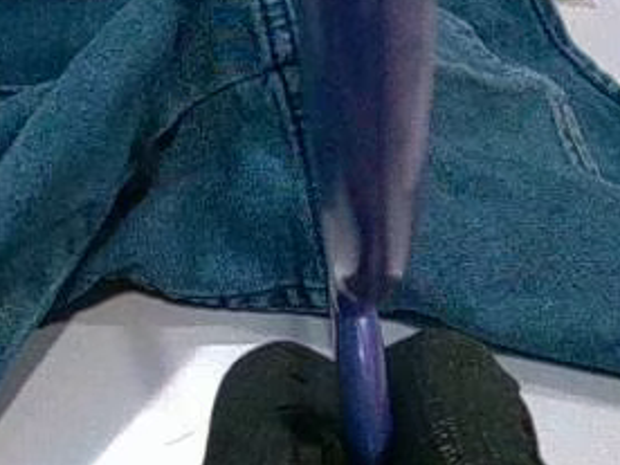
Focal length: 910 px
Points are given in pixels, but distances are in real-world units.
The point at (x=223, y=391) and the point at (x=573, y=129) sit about 10.0 inches from each other.
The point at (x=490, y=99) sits 11.5 inches from the camera.
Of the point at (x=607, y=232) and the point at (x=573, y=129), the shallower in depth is the point at (x=607, y=232).
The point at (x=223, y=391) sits 3.2 inches from the camera.
